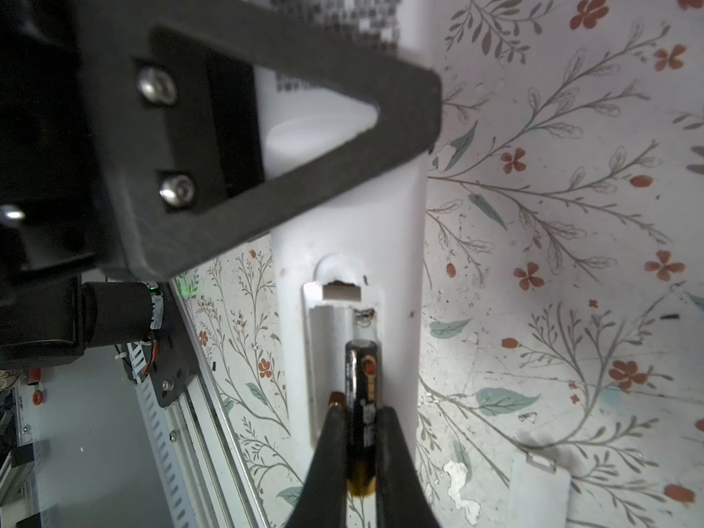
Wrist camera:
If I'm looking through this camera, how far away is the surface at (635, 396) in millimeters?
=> Close to 132 mm.
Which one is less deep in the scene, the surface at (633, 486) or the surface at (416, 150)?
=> the surface at (416, 150)
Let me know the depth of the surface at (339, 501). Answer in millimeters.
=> 61 mm from the camera.
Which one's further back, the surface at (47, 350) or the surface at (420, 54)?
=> The surface at (47, 350) is farther.
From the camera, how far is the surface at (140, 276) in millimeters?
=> Approximately 74 mm.
